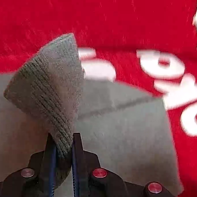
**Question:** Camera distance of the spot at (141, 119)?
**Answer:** 0.236 m

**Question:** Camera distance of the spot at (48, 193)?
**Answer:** 0.066 m

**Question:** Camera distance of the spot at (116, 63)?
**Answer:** 0.313 m

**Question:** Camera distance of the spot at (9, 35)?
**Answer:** 0.240 m

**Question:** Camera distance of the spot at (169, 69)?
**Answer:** 0.342 m

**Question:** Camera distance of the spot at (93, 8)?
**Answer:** 0.237 m

